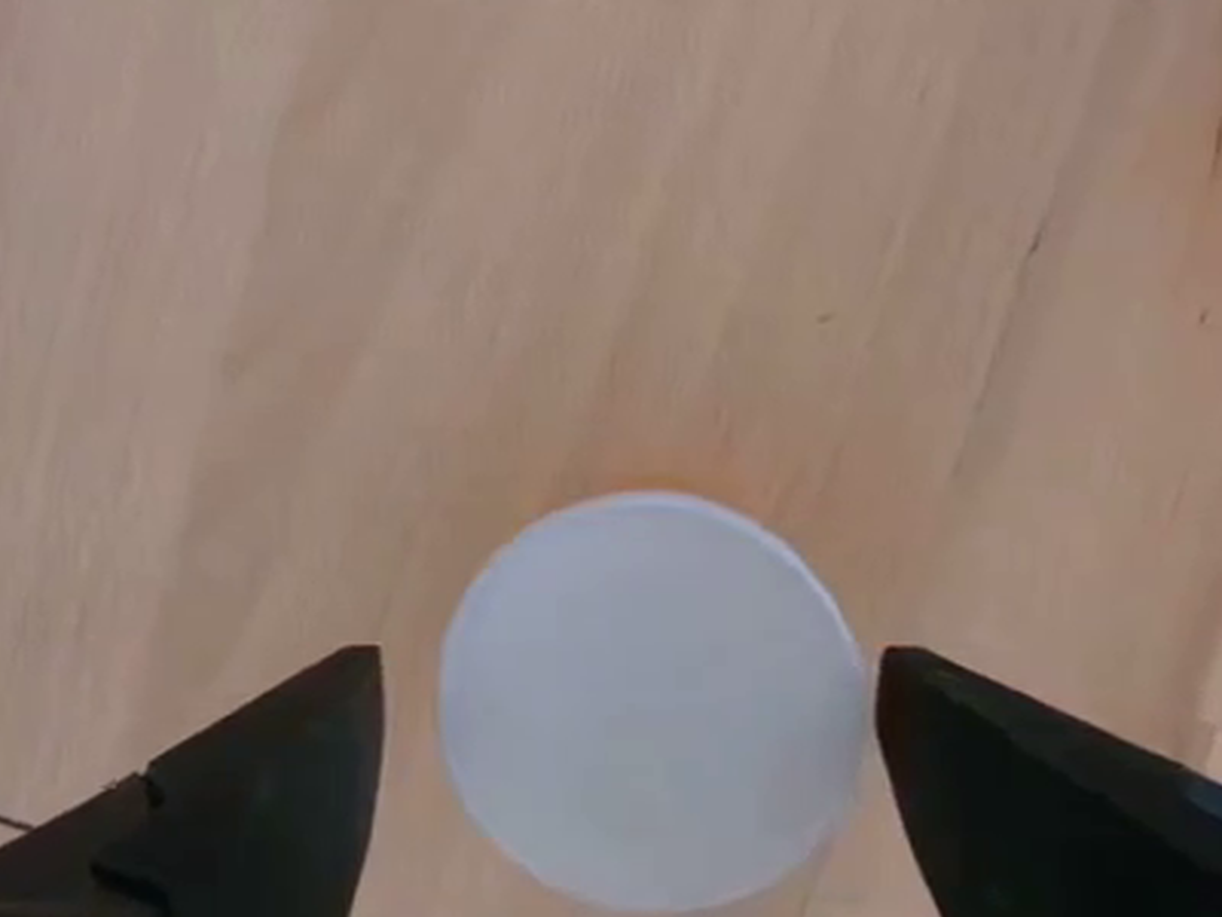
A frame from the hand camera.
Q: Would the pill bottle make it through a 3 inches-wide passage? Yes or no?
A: Yes.
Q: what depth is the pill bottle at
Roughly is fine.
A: Close to 4 inches.
